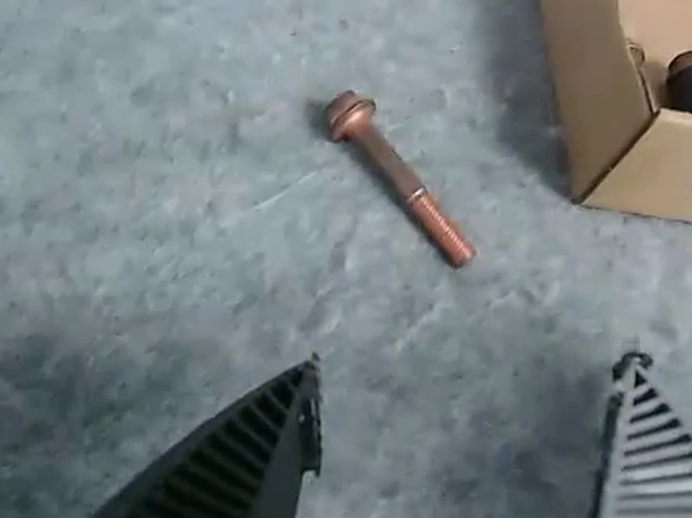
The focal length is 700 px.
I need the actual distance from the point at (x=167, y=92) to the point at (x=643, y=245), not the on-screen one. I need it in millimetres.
189 mm.
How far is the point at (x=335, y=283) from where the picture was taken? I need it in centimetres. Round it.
23 cm.
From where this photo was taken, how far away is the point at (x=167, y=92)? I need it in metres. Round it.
0.26 m.
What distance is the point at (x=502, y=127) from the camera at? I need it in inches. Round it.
11 in.
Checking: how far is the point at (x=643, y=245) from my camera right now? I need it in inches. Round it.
11 in.
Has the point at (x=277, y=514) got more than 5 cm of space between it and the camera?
Yes.
